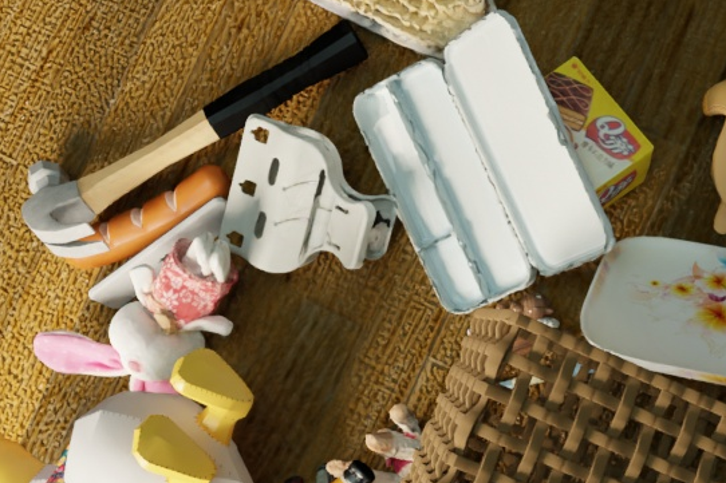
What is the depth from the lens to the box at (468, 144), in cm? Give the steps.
Opposite edges: (449, 41), (558, 274)
Physical span parallel to the image plane ≈ 20.7 cm
Span in pixels = √((558 - 449)² + (274 - 41)²) = 257 px
Focal length ≈ 1230 px
Depth = focal length × physical span / span in pixels = 1230 × 20.7 / 257 = 99.1 cm
